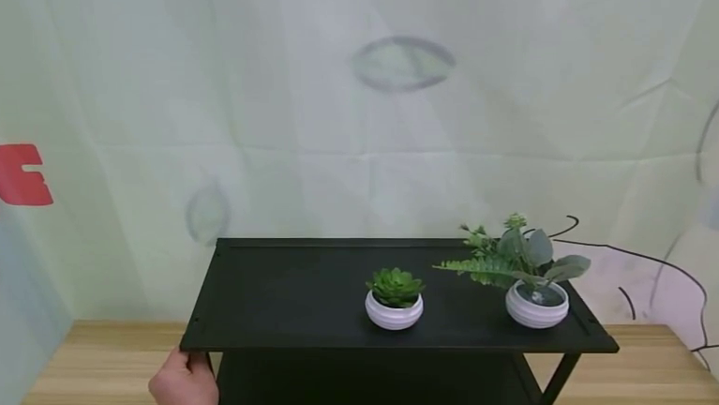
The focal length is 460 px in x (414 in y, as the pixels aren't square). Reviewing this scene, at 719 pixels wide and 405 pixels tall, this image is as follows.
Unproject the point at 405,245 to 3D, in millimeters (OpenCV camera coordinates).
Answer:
(64, 66, 646)

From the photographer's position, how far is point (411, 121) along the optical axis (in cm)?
59.3

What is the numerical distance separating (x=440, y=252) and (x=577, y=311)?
180 mm

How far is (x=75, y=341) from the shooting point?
0.67m

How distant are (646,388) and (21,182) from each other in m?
0.92

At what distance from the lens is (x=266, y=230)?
64.0cm

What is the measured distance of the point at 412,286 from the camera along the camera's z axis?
1.620 ft

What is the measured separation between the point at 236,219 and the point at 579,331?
0.45 metres

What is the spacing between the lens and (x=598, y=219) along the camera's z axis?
0.68 meters

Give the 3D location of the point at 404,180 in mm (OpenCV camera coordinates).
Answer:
(58, -32, 623)

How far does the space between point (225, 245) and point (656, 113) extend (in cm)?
57.5

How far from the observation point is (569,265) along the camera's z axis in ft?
1.55

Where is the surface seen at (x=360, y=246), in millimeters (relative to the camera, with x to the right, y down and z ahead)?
(1, 68, 633)

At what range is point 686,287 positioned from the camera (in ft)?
2.42

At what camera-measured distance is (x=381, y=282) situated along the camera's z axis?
496 mm

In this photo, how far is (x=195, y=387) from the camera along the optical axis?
1.425 feet

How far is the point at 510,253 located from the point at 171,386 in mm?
390
